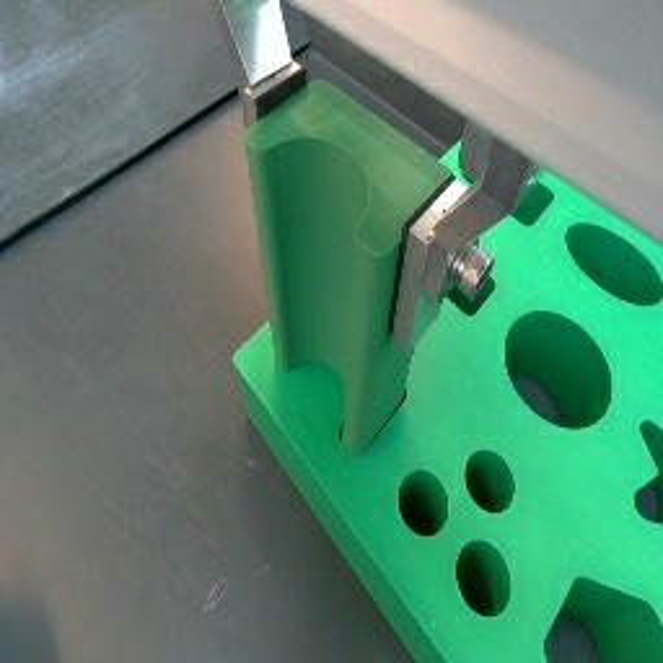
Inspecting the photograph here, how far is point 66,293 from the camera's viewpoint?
292mm

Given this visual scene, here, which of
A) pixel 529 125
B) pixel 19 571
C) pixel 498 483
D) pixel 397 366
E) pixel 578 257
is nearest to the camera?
pixel 529 125

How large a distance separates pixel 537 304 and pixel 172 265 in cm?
24.7

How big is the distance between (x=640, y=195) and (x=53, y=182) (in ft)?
1.246

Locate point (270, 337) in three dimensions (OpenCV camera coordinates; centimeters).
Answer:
(-2.8, 0.3, 21.5)

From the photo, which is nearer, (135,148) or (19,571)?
(19,571)

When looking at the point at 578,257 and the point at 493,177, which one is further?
the point at 578,257

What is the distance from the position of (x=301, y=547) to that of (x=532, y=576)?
0.112m

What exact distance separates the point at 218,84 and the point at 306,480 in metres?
0.311

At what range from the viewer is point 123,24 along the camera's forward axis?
346 millimetres

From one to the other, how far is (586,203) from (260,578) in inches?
10.31

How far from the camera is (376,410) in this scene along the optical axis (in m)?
0.171

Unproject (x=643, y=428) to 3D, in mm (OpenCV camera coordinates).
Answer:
(156, 36, 196)

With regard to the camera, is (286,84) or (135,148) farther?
(135,148)

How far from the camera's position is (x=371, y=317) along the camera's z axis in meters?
0.125

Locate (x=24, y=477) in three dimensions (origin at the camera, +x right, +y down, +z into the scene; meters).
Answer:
(-0.175, 0.064, 0.234)

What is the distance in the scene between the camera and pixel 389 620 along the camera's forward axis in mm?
195

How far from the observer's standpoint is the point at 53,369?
10.45 inches

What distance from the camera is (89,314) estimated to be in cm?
28.4

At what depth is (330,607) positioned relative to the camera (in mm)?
204

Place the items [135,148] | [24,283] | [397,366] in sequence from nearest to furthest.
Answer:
[397,366] → [24,283] → [135,148]

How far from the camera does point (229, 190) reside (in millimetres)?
338

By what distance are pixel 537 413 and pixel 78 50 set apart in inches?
15.89
